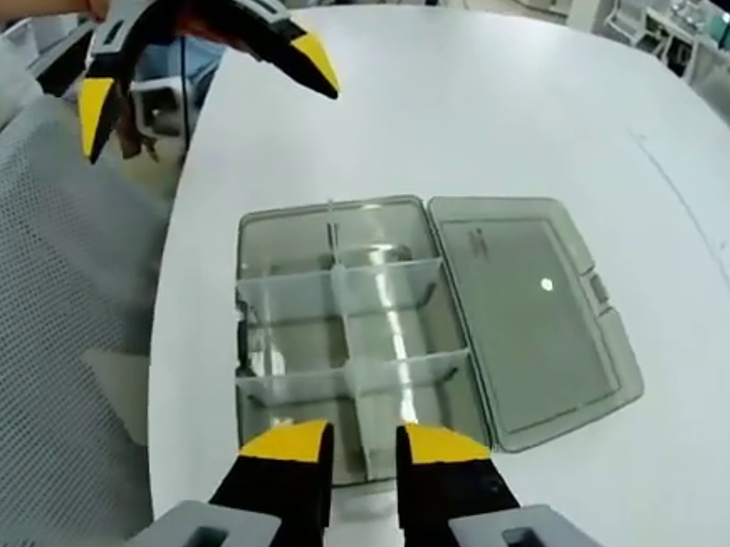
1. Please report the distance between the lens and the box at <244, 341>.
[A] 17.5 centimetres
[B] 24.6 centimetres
A
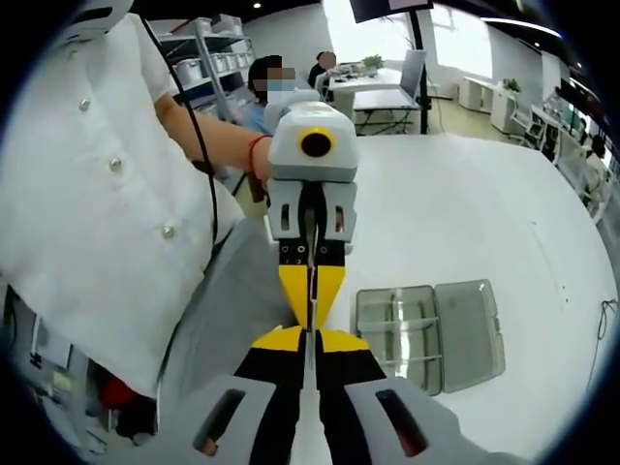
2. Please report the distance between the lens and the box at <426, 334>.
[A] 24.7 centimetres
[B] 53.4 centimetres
A
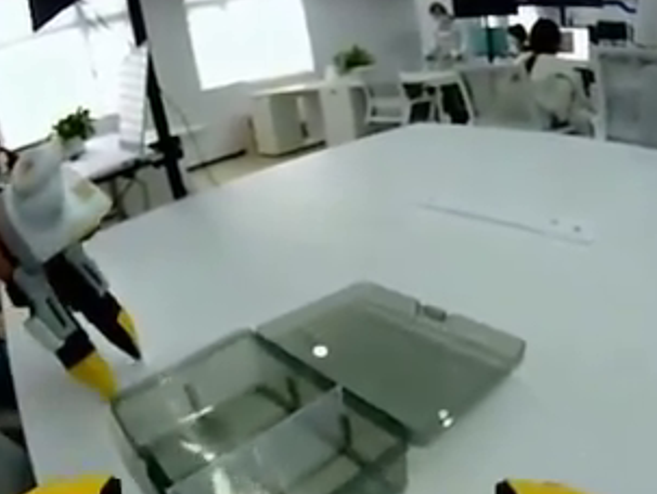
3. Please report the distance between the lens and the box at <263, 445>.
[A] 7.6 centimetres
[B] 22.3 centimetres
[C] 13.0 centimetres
B
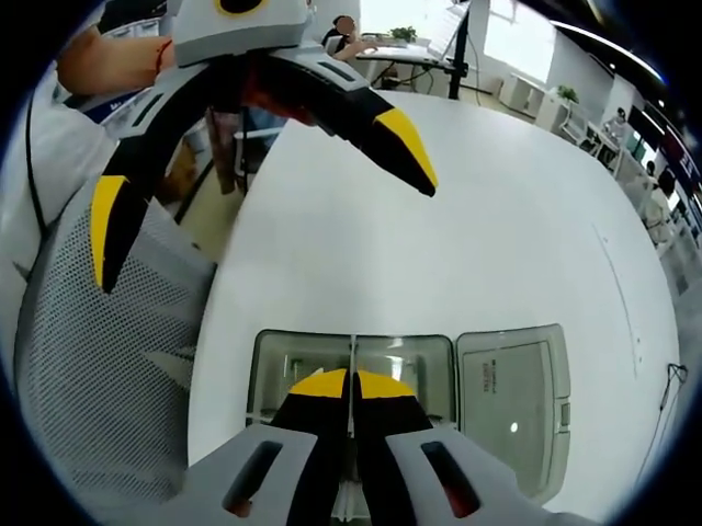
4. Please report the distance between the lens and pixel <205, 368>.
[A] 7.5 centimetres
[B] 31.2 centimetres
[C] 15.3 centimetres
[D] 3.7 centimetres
C
